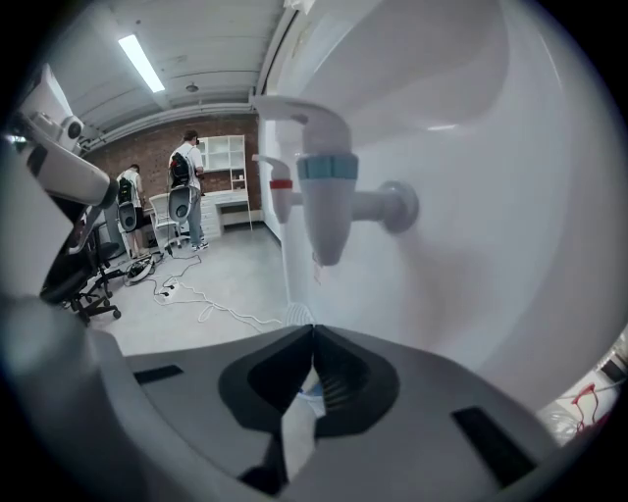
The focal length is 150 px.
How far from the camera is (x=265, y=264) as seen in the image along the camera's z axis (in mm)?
1466

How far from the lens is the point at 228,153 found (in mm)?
2291

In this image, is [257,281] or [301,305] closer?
[301,305]

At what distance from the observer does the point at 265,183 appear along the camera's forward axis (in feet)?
7.684

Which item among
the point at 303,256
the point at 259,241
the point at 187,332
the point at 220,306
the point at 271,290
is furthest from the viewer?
the point at 259,241

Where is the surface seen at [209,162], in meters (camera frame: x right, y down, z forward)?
(-2.001, -1.692, 2.190)

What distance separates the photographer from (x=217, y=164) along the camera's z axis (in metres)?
2.273

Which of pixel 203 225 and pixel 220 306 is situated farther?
pixel 203 225

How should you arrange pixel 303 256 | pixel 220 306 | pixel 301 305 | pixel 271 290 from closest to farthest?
pixel 303 256
pixel 301 305
pixel 220 306
pixel 271 290

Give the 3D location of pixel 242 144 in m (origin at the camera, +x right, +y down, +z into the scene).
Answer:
(-1.419, -2.092, 2.347)

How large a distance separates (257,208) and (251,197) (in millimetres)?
262

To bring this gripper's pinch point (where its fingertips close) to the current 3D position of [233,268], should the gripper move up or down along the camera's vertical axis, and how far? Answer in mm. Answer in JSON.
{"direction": "down", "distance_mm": 112}

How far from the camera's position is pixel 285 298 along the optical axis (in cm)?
101.1

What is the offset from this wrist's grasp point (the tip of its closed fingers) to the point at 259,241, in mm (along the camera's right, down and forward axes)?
(-820, -203, 1993)

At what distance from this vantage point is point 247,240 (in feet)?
7.064

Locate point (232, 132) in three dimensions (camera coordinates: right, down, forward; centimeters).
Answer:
(-166.2, -236.9, 224.3)

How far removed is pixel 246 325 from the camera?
2.547 ft

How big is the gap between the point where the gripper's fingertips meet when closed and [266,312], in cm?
89.9

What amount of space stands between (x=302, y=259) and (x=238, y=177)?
315.3 centimetres

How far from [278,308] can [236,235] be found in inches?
78.15

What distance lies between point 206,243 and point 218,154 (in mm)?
1759

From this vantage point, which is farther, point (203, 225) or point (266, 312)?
point (203, 225)

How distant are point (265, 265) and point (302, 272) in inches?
51.51

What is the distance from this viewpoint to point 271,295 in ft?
3.388

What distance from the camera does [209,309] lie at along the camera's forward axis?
0.846m

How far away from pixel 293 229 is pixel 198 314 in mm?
1037
